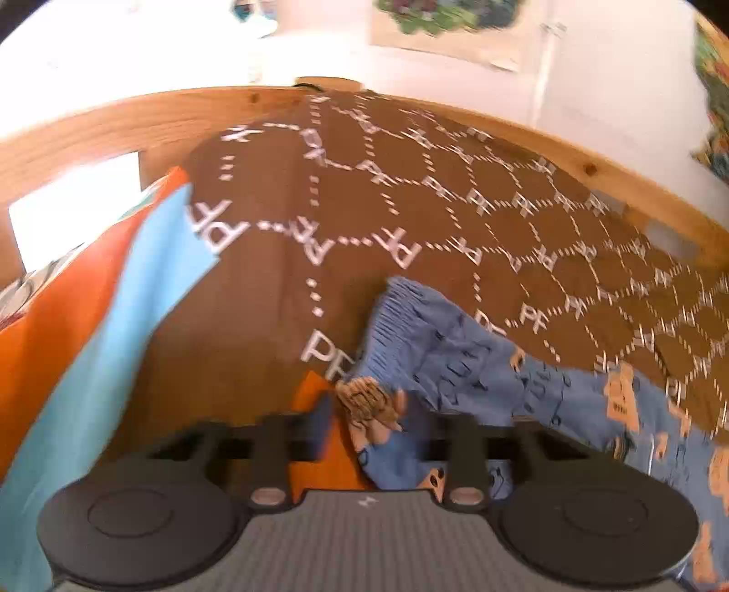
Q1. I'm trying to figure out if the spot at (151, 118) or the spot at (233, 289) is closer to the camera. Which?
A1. Should be the spot at (233, 289).

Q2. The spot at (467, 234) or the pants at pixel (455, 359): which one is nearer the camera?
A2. The pants at pixel (455, 359) is nearer.

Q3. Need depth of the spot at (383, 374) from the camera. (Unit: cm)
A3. Around 18.2 centimeters.

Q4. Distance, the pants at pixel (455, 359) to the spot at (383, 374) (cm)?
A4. roughly 6.3 centimeters

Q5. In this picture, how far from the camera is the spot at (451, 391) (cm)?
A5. That's 20.7 centimeters.

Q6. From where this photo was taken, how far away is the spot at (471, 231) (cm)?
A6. 31.6 centimeters, roughly.

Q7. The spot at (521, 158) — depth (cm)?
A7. It's roughly 41.9 centimeters from the lens.

